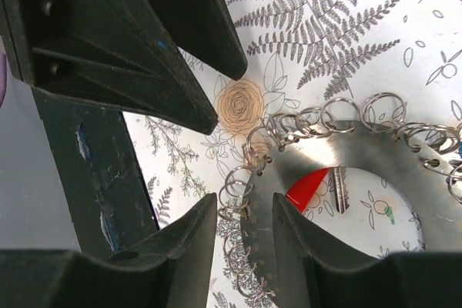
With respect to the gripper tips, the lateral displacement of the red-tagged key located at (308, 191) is 4.0cm to the right.
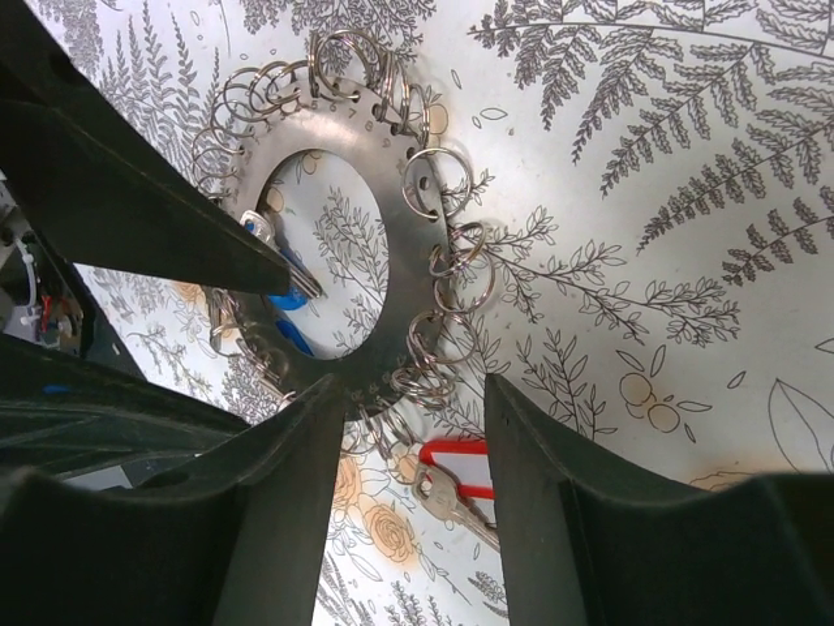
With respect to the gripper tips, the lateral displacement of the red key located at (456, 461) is 1.6cm to the right.
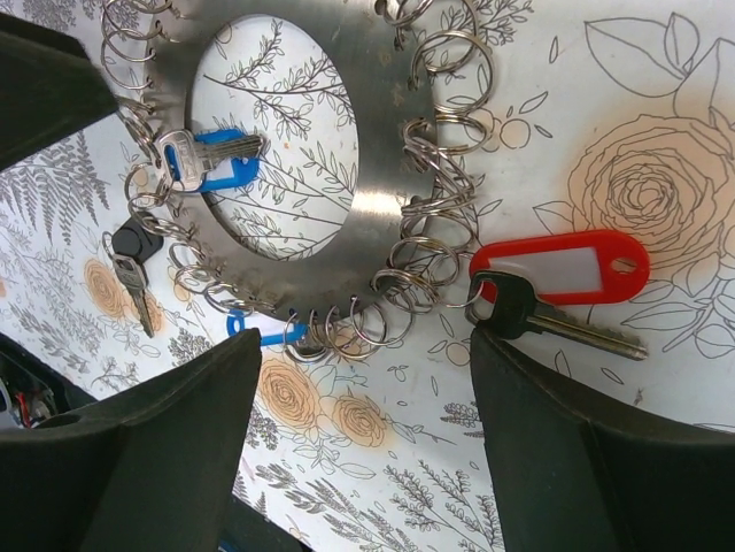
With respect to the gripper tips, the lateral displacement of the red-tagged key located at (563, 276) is 5.8cm to the right.
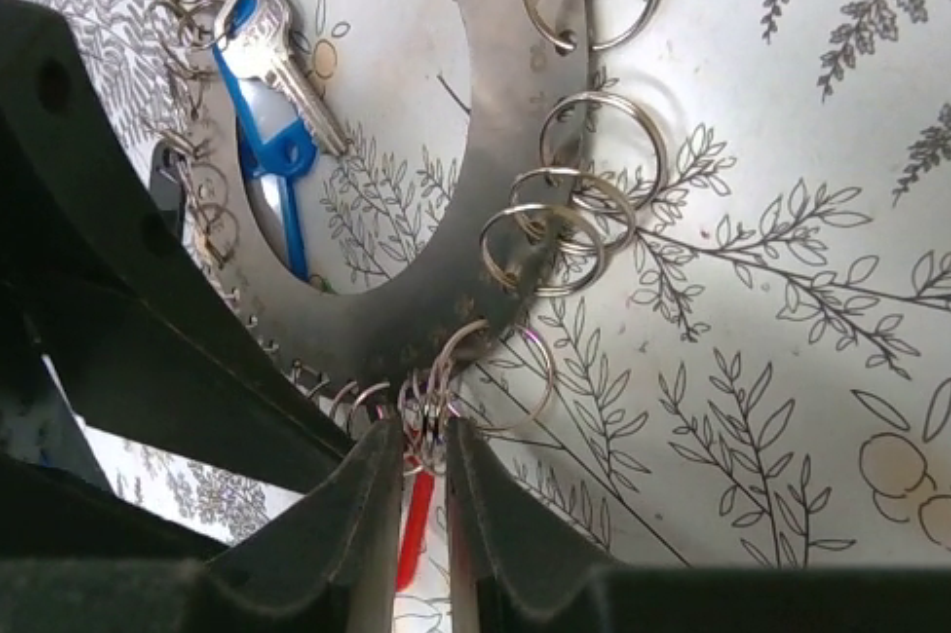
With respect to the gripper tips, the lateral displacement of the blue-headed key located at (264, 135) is 4.3cm to the left.
